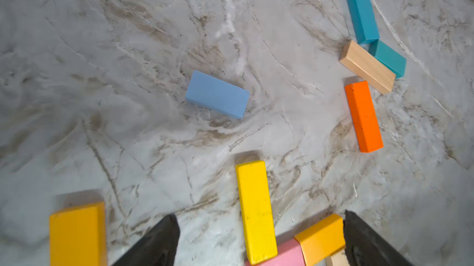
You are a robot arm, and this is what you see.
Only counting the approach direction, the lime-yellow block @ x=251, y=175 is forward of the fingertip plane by 82 millimetres.
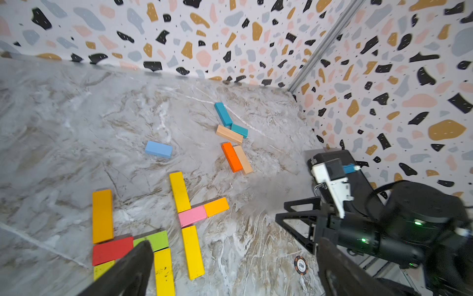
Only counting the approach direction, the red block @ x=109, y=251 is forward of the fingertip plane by 126 millimetres.
